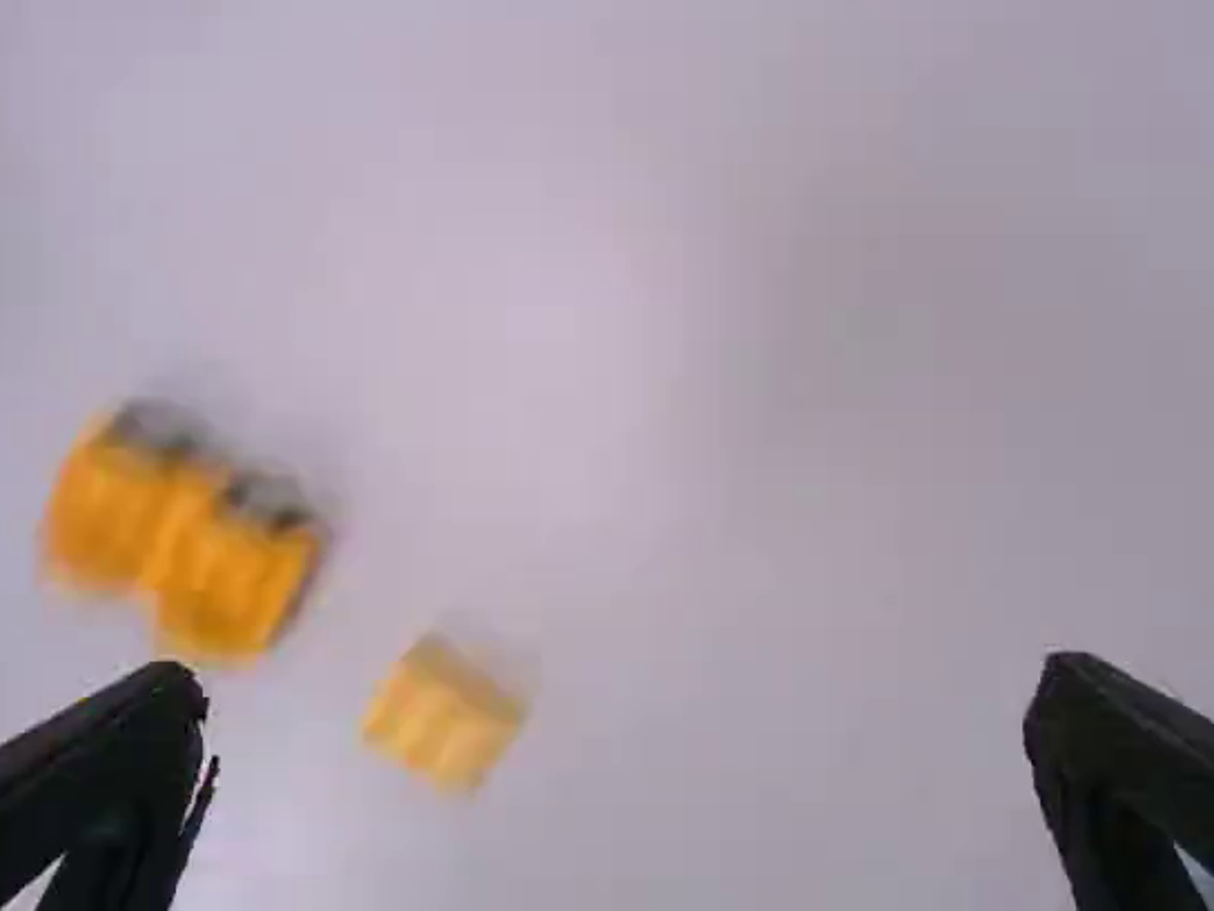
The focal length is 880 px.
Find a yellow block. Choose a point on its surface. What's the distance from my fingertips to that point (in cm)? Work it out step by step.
Where the fingertips would meet: pixel (621, 707), depth ≈ 9.5 cm
Yellow block: pixel (442, 720), depth ≈ 31.9 cm
Forward = object depth − fingertip depth = 31.9 − 9.5 = 22.4 cm
Right of the fingertips ≈ -6.4 cm
Down from the fingertips ≈ 8.7 cm
Distance = √(forward² + right² + down²) = √(22.4² + (-6.4)² + 8.7²) = 24.9 cm
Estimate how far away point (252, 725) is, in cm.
33.2
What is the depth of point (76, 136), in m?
0.311
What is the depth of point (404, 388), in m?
0.307
